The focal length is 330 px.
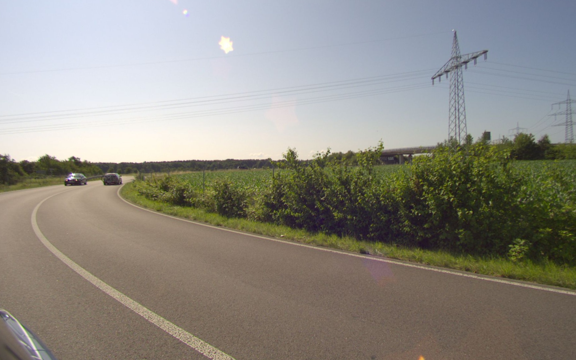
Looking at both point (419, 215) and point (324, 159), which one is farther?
point (324, 159)

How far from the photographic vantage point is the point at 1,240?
8.10 meters

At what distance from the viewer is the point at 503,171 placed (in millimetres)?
6579

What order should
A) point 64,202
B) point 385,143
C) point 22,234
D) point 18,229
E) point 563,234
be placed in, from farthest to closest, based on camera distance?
point 64,202
point 18,229
point 22,234
point 385,143
point 563,234

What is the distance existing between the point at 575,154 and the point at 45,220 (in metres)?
102

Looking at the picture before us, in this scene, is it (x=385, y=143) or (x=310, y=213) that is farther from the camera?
(x=310, y=213)

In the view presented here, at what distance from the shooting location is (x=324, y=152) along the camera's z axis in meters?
9.58

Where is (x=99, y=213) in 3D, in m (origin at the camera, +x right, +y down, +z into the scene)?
(-8.14, 1.39, 14.29)

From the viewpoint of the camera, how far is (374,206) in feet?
27.0

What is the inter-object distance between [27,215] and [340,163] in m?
12.5

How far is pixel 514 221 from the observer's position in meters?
6.61

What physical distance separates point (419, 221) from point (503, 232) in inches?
64.8

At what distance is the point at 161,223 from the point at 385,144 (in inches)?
314

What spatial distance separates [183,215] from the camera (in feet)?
43.6

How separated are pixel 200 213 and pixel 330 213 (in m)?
6.86

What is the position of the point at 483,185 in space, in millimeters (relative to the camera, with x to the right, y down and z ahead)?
(3950, 111, 6648)

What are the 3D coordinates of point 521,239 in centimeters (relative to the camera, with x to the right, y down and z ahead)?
(448, 111, 634)

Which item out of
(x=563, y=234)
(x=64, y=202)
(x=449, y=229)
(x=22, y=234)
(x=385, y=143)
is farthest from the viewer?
(x=64, y=202)

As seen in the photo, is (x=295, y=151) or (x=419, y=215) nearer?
(x=419, y=215)

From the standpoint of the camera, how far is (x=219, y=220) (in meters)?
11.7

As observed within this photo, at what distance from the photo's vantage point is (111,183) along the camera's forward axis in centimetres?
4005

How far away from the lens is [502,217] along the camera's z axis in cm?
671

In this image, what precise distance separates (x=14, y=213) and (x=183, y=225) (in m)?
8.34
